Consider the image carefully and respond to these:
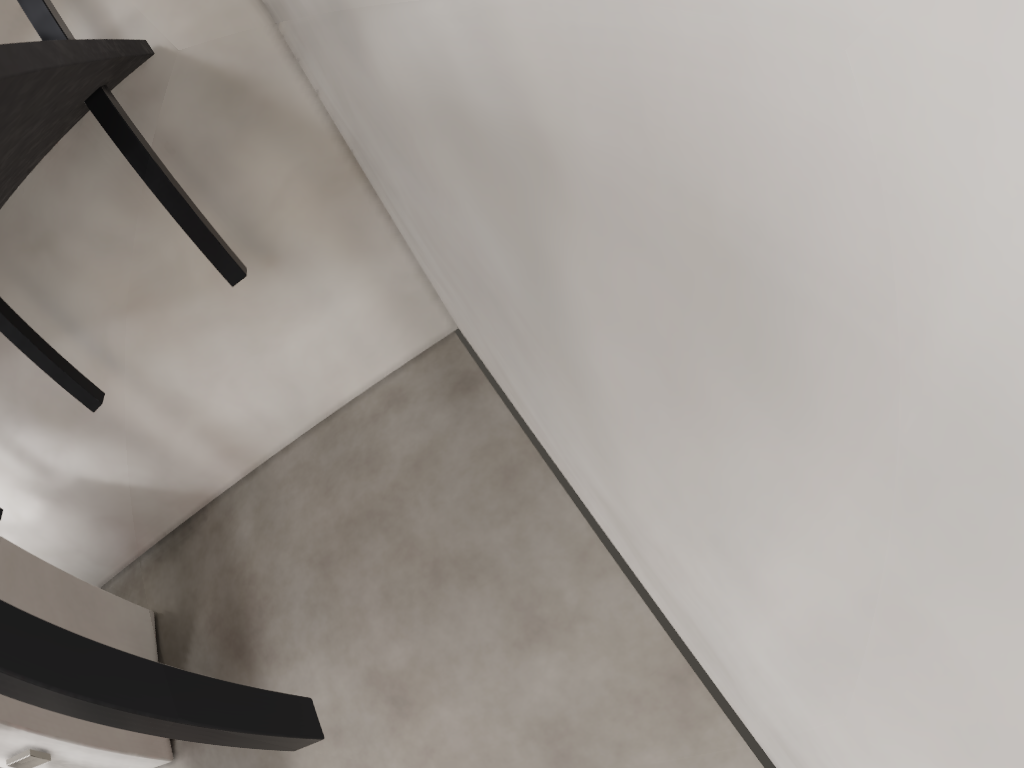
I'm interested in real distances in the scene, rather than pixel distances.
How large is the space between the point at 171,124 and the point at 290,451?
1492mm

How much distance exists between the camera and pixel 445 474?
1.757 m

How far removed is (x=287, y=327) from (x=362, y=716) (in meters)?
1.450

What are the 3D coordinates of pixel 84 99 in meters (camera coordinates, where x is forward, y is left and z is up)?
(0.737, 1.047, 0.697)

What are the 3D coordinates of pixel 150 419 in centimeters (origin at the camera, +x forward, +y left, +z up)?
(170.5, 153.7, -15.1)

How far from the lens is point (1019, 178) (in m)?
0.036

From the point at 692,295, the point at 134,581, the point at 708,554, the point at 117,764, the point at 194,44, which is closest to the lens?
the point at 692,295

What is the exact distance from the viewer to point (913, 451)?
87 millimetres

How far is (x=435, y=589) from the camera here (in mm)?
1496

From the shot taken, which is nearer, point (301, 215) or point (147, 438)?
point (301, 215)

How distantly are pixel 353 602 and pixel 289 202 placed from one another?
1.413m

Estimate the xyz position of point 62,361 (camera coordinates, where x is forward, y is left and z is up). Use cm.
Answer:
(112.2, 144.7, 7.2)

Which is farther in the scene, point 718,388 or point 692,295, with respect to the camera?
point 718,388

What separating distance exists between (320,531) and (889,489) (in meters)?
1.969

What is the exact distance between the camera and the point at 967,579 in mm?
80

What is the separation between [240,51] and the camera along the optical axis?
1115 mm

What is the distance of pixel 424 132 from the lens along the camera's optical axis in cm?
35.3

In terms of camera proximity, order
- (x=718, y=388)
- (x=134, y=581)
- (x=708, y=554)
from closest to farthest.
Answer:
(x=718, y=388), (x=708, y=554), (x=134, y=581)

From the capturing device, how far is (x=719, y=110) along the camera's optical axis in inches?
3.42

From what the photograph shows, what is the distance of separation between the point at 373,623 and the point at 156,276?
143.3 cm

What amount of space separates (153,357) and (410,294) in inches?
43.13

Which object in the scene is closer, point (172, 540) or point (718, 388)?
point (718, 388)

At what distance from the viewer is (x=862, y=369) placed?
93mm
